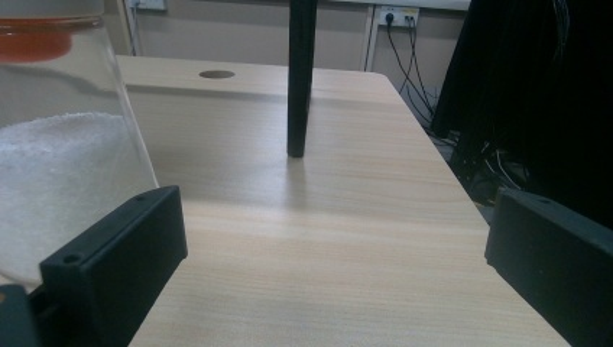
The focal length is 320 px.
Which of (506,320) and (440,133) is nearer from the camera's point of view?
(506,320)

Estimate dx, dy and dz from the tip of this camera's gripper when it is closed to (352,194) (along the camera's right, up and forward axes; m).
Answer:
(0.021, -0.007, 0.094)

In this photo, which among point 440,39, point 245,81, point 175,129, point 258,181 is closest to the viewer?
point 258,181

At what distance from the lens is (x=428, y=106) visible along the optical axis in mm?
1628

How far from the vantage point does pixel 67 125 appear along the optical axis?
0.102m

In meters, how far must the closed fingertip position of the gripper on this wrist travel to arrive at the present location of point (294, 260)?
0.057

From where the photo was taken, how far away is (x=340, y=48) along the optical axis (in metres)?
1.531

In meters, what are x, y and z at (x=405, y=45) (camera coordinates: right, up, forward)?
(0.476, 0.614, 1.502)

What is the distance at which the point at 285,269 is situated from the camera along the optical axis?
0.489 ft

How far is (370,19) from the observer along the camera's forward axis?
144.8cm

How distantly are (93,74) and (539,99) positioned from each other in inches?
54.36

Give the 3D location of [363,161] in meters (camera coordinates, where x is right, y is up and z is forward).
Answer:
(0.045, 0.010, 0.247)

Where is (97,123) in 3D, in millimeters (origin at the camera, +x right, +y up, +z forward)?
(-72, 17, 109)

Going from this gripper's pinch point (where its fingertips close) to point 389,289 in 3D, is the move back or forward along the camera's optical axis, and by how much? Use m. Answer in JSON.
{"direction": "forward", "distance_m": 0.029}

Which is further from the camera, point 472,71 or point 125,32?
point 125,32

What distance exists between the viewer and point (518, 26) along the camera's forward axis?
1109 millimetres

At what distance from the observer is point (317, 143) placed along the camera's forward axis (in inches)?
10.67

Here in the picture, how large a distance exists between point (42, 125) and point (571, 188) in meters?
1.379

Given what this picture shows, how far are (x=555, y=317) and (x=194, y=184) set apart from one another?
0.189 metres

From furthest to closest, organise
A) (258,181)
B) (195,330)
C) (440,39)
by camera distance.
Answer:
(440,39) > (258,181) > (195,330)

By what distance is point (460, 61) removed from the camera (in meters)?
1.235

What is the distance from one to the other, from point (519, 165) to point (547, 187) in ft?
0.615

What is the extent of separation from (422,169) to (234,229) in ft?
0.486

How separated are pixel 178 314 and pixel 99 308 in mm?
79

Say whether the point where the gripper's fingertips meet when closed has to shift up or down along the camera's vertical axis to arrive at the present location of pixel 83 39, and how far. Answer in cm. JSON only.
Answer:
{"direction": "up", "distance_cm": 5.1}

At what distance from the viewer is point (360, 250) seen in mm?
162

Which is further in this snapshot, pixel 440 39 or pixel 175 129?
pixel 440 39
